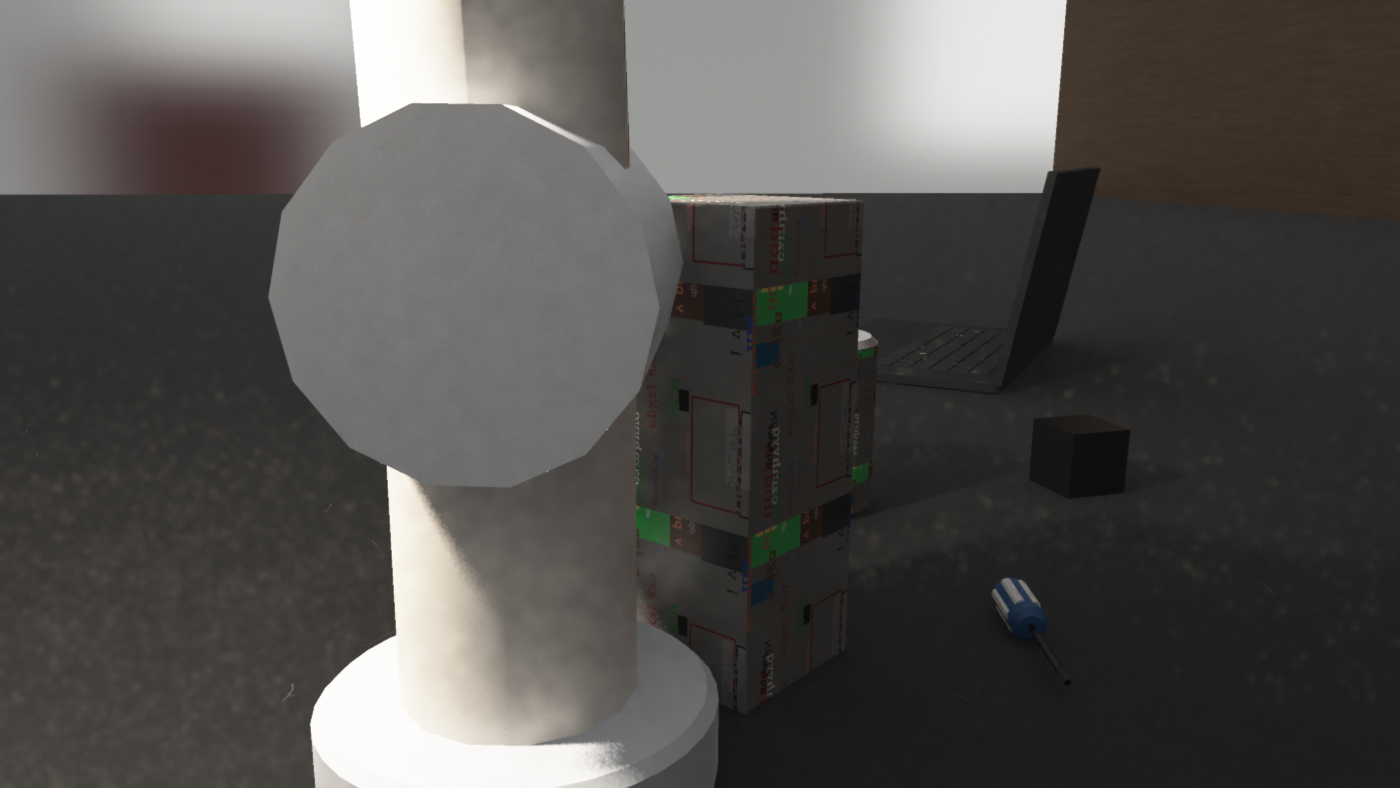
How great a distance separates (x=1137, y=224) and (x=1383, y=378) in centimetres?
234.5

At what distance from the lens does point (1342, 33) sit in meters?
3.799

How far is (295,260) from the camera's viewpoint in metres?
0.297

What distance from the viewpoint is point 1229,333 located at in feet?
4.441

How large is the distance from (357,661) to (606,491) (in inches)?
5.17

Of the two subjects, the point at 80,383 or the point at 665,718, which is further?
the point at 80,383

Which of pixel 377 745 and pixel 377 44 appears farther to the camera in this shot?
pixel 377 745

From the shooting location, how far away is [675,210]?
41.4 centimetres

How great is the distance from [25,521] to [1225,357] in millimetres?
1130

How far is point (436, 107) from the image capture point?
286 millimetres

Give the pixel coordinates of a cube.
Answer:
(1079,455)

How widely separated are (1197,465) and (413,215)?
0.667 meters

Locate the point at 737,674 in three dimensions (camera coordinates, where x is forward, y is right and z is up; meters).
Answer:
(0.434, 0.015, -0.112)

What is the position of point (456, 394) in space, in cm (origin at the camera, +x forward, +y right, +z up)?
(30.4, -6.8, 0.0)

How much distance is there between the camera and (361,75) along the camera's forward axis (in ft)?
1.062

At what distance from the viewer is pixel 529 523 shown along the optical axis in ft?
1.089

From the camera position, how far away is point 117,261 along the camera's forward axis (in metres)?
2.030

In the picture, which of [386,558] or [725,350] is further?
[386,558]

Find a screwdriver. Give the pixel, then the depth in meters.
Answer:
[1025,617], 0.497 meters
